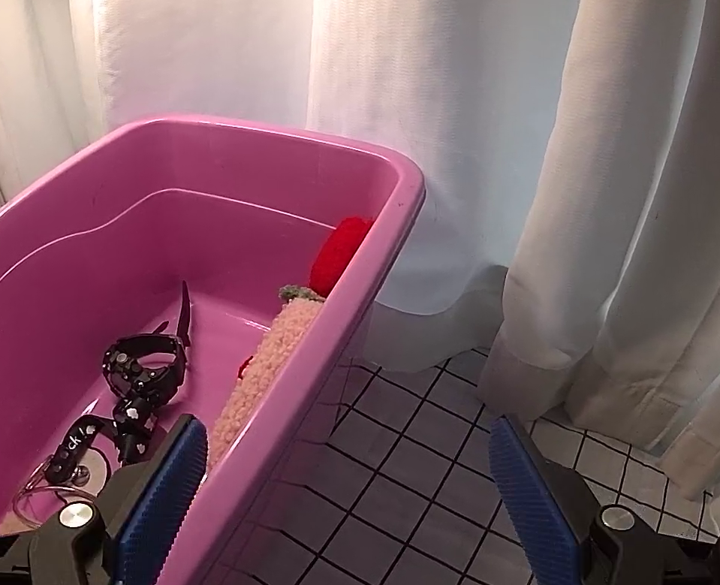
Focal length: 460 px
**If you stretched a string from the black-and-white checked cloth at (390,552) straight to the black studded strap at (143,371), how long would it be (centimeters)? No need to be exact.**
I get 23 cm.

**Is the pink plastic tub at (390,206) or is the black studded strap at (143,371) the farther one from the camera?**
The black studded strap is more distant.

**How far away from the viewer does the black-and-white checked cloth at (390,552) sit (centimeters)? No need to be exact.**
About 28 cm.

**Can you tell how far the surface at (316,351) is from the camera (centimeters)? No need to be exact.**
The surface at (316,351) sits about 17 cm away.

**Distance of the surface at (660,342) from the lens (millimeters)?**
I'd say 282 mm.

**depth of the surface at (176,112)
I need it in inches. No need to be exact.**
I'd estimate 14 in.

